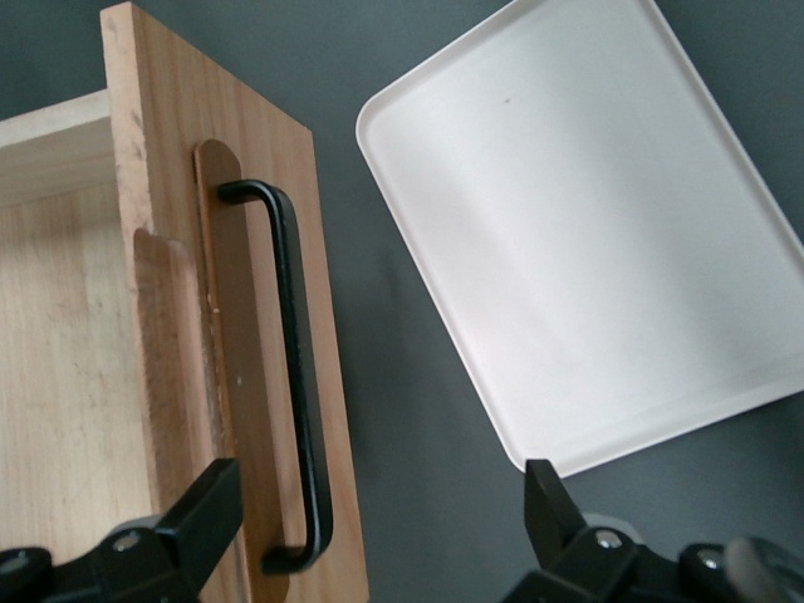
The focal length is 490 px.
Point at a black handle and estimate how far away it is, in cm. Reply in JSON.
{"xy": [298, 391], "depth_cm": 19.5}
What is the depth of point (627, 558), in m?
0.09
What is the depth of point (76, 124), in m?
0.22
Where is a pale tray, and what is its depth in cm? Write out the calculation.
Location: (591, 251)
Opposite edges: (435, 303), (745, 153)
Apparent span = √((745 - 435)² + (303 - 153)²) = 344 px
Real span ≈ 27.7 cm
Distance = focal length × real span / apparent span = 490 × 27.7 / 344 = 39.5 cm
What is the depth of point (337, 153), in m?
0.48
